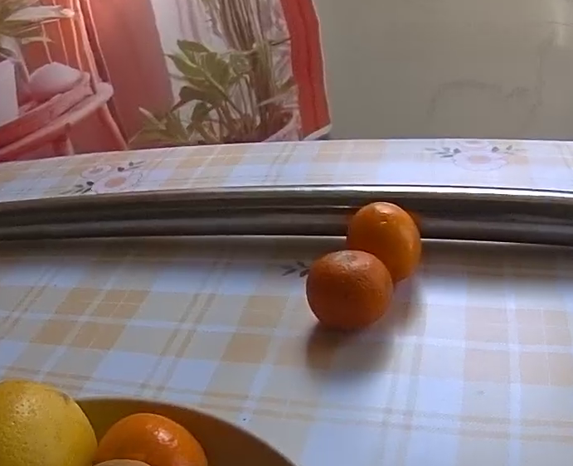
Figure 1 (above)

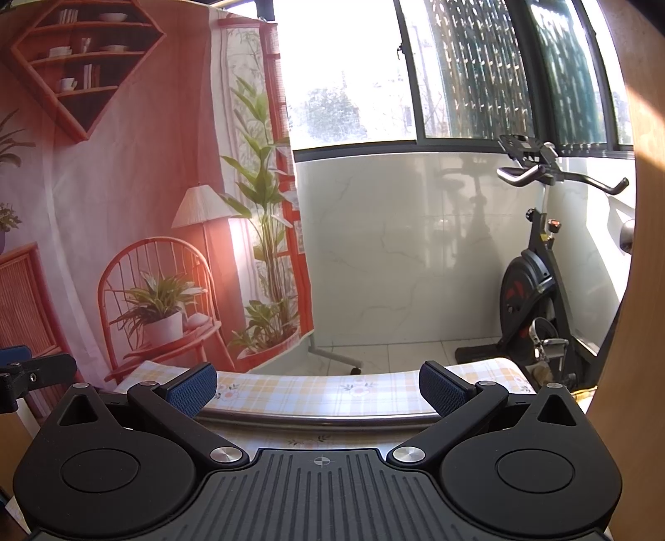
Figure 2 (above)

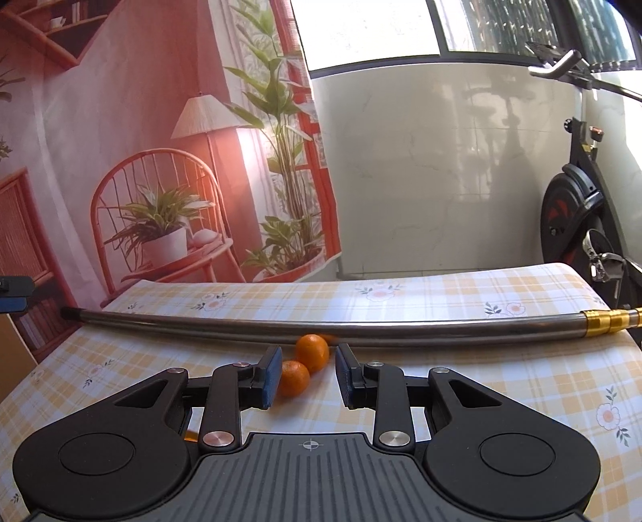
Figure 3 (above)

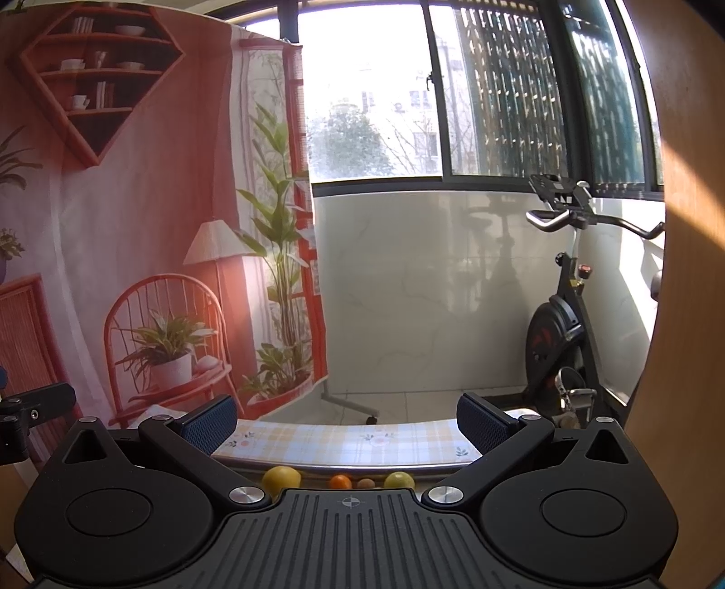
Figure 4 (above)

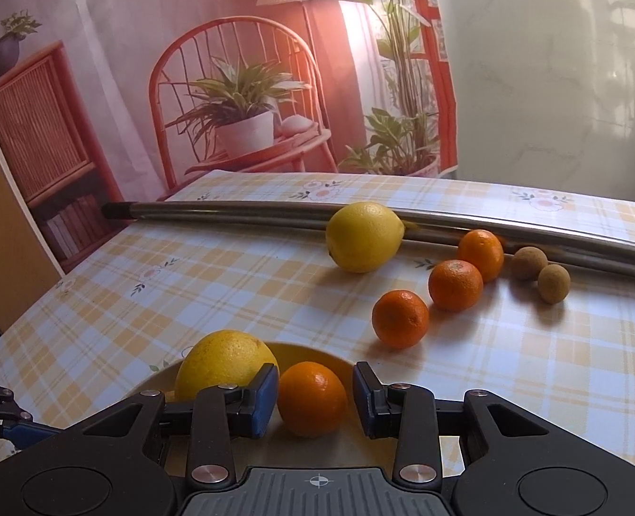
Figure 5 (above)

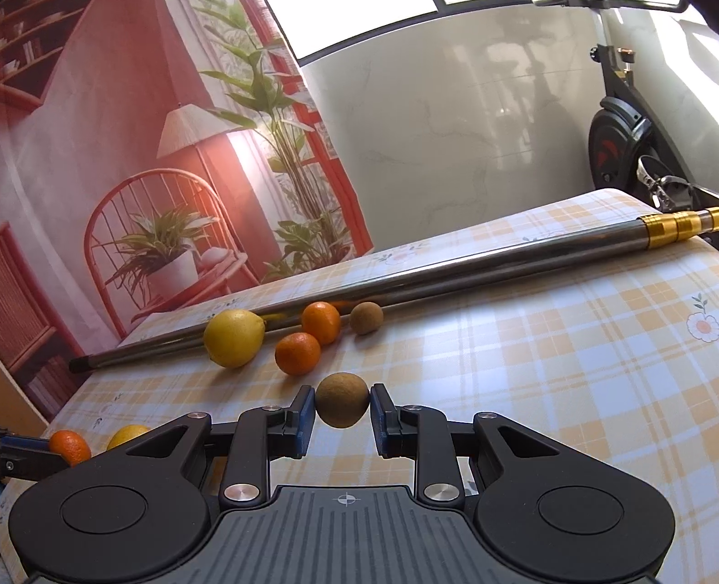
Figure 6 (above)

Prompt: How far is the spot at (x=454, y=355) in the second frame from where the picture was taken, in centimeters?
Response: ~143.8 cm

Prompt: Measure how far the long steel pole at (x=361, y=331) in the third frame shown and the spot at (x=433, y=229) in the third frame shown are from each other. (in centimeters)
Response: ~114.8 cm

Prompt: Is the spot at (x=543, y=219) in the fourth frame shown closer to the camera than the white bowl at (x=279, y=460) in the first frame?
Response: no

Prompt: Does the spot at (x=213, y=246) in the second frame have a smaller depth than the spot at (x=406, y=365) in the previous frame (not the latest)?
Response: no

